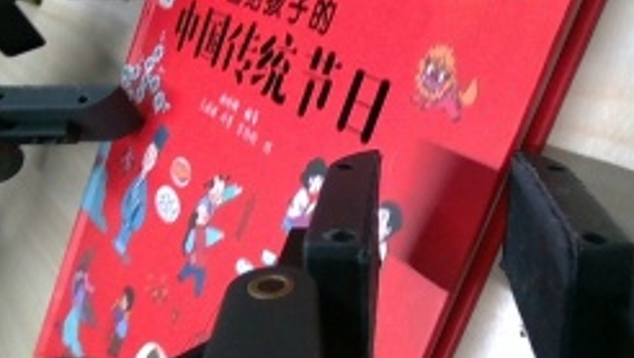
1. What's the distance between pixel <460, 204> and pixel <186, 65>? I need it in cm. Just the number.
13.1
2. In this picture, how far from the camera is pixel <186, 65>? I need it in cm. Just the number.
19.8
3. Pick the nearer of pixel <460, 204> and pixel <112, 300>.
pixel <460, 204>
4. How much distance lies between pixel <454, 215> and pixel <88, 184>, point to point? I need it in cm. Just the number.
19.1
